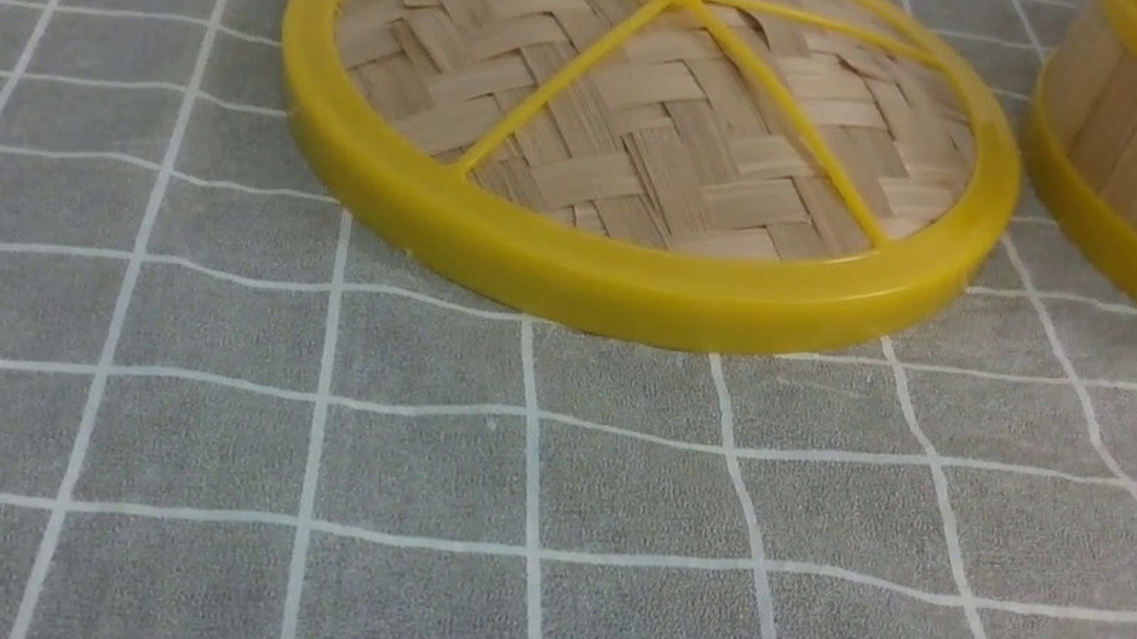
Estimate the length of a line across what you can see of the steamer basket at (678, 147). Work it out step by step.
Real size ≈ 21.2 cm
Opposite edges: (307, 152), (1015, 152)
Size in pixels = 1015 − 307 = 708 px
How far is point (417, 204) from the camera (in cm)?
32.2
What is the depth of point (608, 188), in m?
0.330
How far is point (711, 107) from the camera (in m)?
0.349
